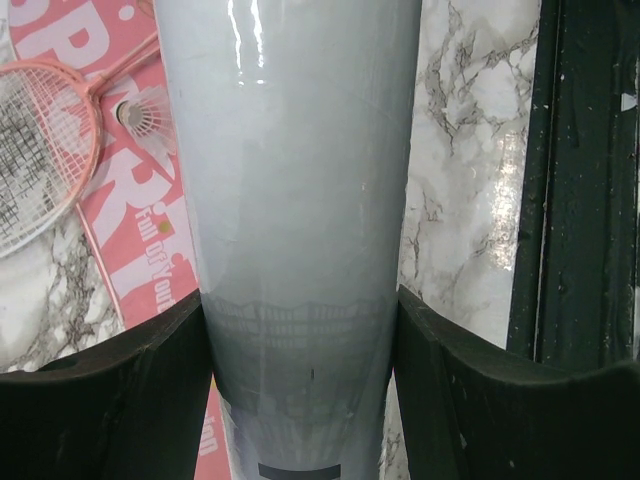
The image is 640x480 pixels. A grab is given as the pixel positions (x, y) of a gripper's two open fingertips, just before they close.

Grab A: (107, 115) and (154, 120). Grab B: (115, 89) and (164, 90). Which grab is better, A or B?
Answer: A

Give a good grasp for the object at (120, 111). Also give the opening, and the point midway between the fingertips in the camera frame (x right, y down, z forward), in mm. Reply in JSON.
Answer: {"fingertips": [[108, 113], [158, 115]], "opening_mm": 59, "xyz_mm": [-192, -132, 393]}

